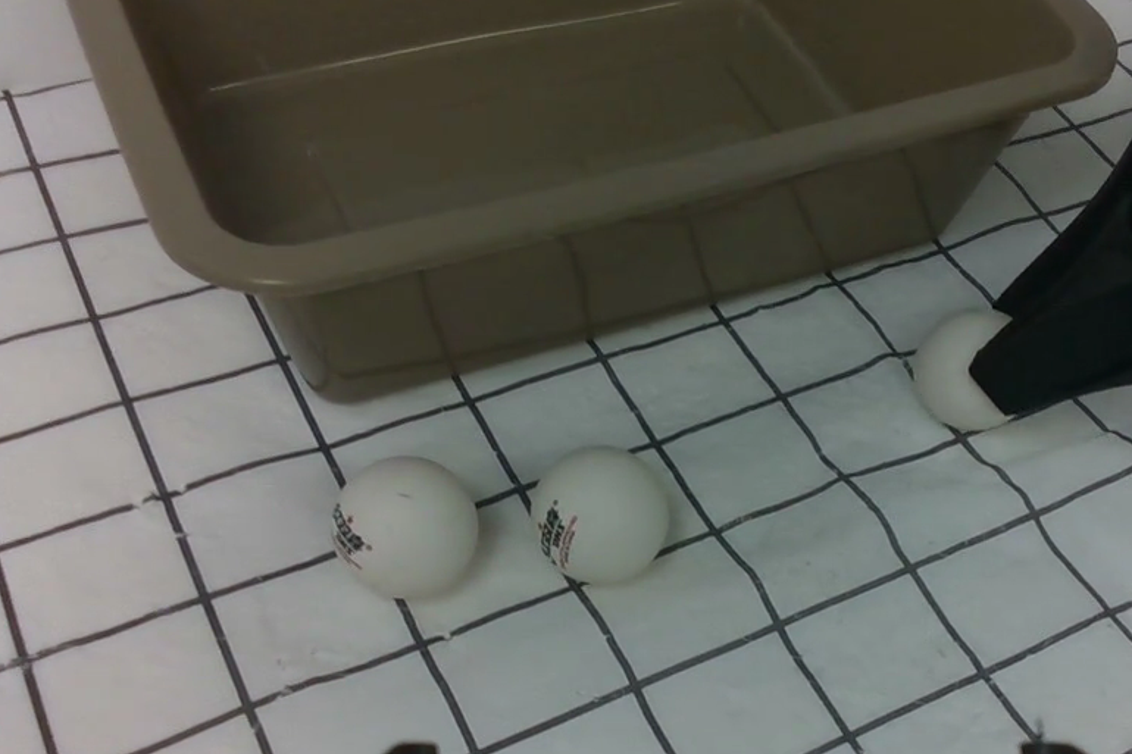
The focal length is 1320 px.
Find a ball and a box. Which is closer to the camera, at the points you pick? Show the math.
Ball: pixel (407, 529), depth ≈ 36.0 cm
Box: pixel (493, 155), depth ≈ 50.9 cm
Comparison: 36.0 < 50.9
Answer: ball
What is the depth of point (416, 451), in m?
0.421
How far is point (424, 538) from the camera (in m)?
0.362
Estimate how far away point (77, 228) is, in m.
0.462
